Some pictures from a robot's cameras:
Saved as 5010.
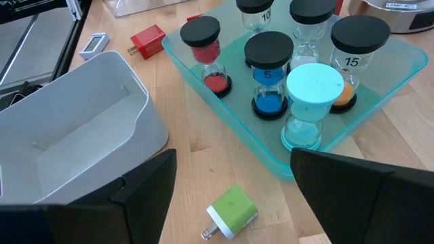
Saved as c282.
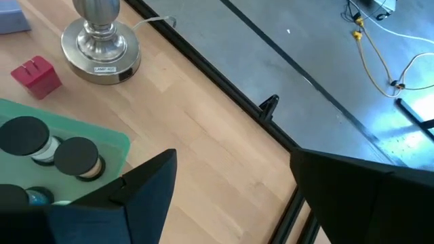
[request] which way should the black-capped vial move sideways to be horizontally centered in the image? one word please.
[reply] right
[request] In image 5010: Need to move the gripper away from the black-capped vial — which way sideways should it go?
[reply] left
